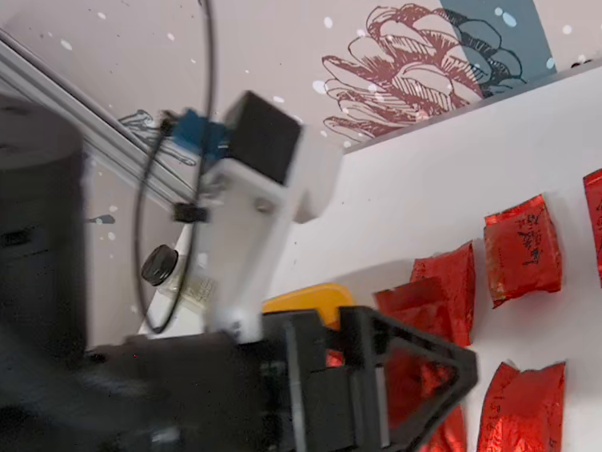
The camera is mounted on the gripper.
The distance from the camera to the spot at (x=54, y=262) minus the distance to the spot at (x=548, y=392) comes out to -7.3 inches.
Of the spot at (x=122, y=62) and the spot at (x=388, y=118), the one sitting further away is the spot at (x=122, y=62).
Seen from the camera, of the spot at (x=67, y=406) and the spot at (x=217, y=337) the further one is the spot at (x=217, y=337).
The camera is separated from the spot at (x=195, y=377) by 7.0 inches.
